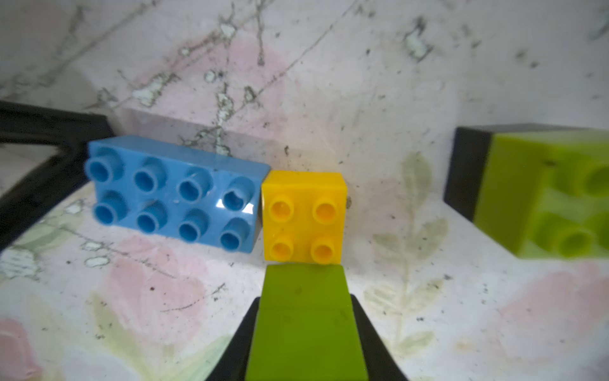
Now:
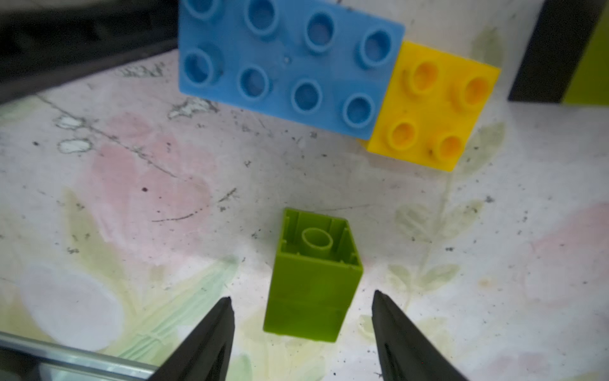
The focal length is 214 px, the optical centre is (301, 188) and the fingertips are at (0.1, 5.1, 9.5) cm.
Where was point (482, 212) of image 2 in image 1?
[444, 287]
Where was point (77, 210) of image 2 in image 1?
[101, 307]
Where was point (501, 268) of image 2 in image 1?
[474, 332]
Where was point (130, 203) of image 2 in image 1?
[142, 299]
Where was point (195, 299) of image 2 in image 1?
[201, 370]
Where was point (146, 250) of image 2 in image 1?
[158, 333]
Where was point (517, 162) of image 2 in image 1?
[465, 246]
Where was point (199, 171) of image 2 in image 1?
[194, 273]
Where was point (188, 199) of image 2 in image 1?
[187, 294]
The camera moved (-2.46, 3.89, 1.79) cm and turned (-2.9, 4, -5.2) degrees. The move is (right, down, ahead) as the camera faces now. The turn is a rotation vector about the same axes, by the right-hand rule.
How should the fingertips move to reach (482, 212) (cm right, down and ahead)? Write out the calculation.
In image 1: (444, 287)
Lens distortion: small
Without the rotation = (444, 287) rotated by (2.9, -4, 5.2) degrees = (412, 281)
Parallax in x = 412 - 482 = -70 px
Pixels from centre = 412 - 301 = 111 px
Depth = (focal length * move right - pixels from centre * move ahead) / parallax = (214 * (-2.46) - 111 * 1.79) / (-70) = (-526.44 - 198.69) / (-70) = -725.13 / (-70) = 10.4 cm
Right of the camera = (x - centre x) * depth / focal length = (482 - 301) * 10.4 / 214 = 8.8 cm
Down from the camera = (y - centre y) * depth / focal length = (212 - 188) * 10.4 / 214 = 1.2 cm
From the fingertips = (right, down, depth) - fingertips = (8.8, 1.2, 10.4) - (0.1, 5.1, 9.5) = (8.7, -3.9, 0.9) cm
Between the fingers? no
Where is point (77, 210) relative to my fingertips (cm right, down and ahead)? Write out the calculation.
In image 1: (101, 307)
Lens distortion: small, but non-square pixels can throw off triangulation
Depth ≈ 10.6 cm
Right of the camera = (x - centre x) * depth / focal length = (77 - 301) * 10.6 / 214 = -11.1 cm
Down from the camera = (y - centre y) * depth / focal length = (210 - 188) * 10.6 / 214 = 1.1 cm
From the fingertips = (right, down, depth) - fingertips = (-11.1, 1.1, 10.6) - (0.1, 5.1, 9.5) = (-11.2, -4.0, 1.1) cm
Between the fingers? no
